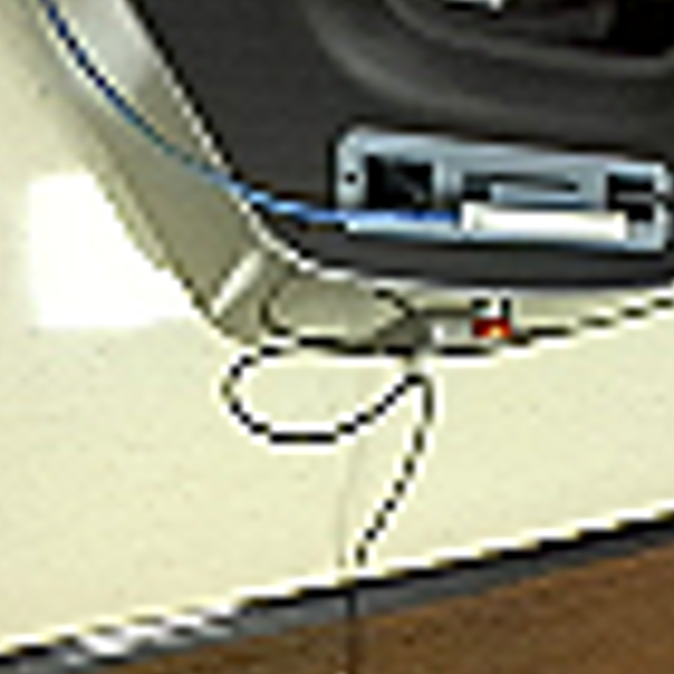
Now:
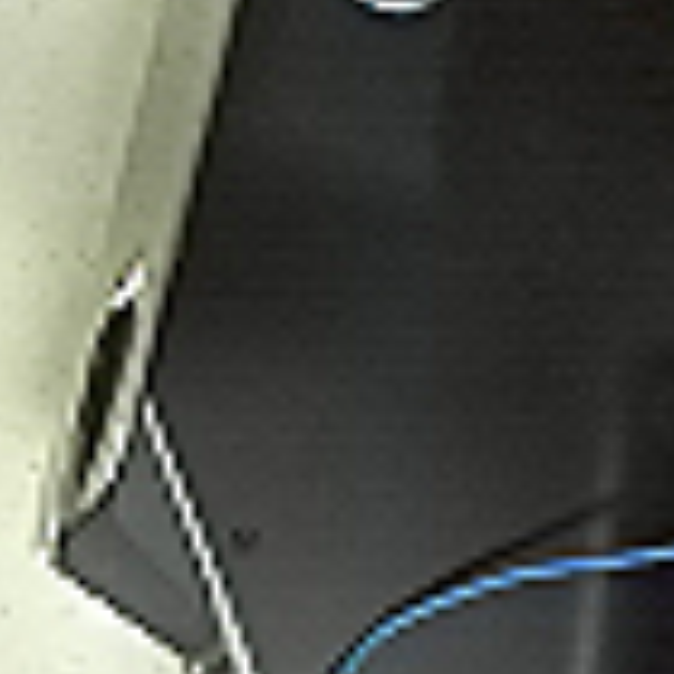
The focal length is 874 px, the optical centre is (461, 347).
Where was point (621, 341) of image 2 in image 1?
out of view
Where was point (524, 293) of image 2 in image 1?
out of view
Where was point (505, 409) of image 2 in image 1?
out of view
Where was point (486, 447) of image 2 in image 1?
out of view
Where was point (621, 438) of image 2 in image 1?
out of view
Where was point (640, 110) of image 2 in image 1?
out of view
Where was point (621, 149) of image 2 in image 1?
out of view
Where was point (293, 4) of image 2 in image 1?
out of view
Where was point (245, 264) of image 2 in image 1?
out of view
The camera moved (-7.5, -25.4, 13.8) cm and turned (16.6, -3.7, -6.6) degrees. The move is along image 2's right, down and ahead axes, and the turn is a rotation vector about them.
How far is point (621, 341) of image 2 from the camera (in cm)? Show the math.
In image 1: out of view, so can't triangulate
Estimated depth ≈ 36.3 cm
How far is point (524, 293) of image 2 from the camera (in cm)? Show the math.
In image 1: out of view, so can't triangulate
Estimated depth ≈ 35.2 cm
